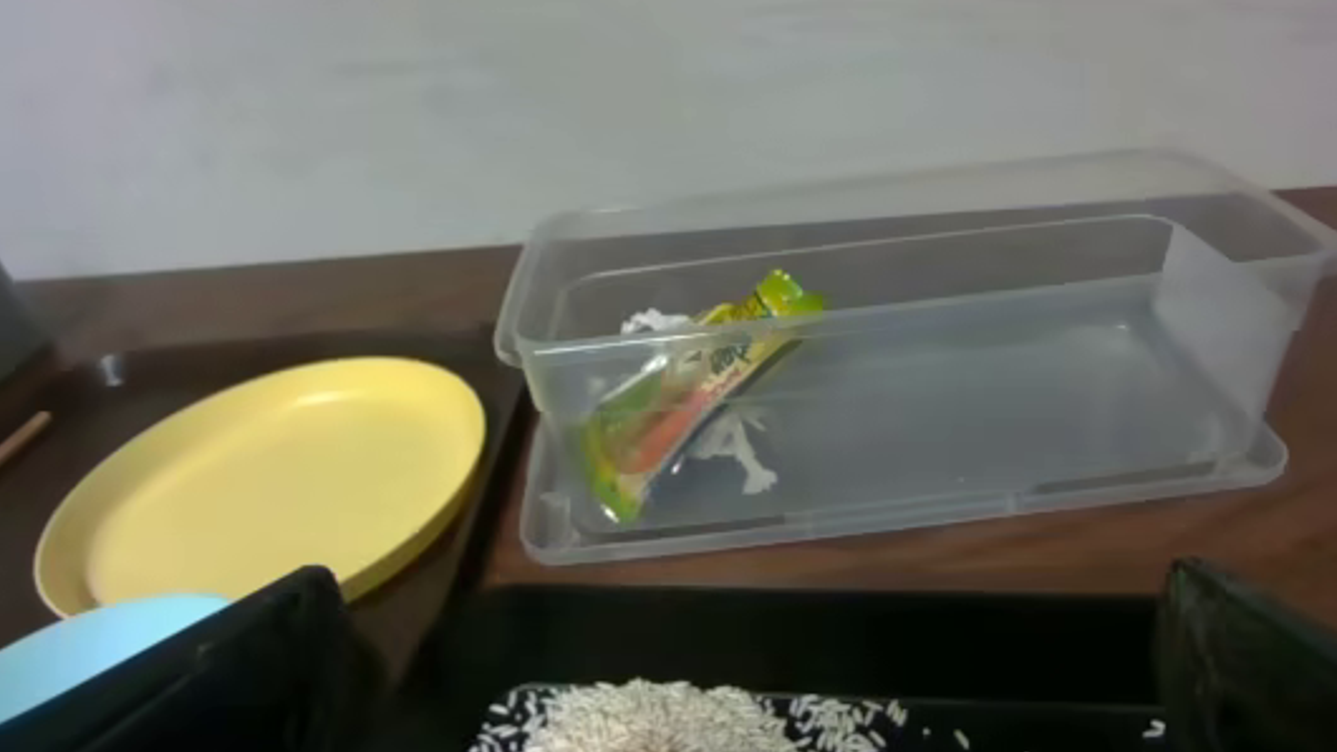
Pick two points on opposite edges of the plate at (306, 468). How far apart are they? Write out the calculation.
Real size ~ 18.4 cm
Opposite edges: (72, 494), (470, 472)
Size in pixels = sqrt((470 - 72)**2 + (494 - 472)**2) = 399 px
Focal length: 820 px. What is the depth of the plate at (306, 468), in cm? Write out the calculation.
Distance from the camera = focal length * real size / size in pixels = 820 * 18.4 / 399 = 37.8 cm
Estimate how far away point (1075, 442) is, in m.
0.365
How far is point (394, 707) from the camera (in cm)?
24.3
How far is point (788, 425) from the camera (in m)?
0.376
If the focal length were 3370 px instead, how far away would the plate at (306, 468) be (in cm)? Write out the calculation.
Distance from the camera = focal length * real size / size in pixels = 3370 * 18.4 / 399 = 155.4 cm
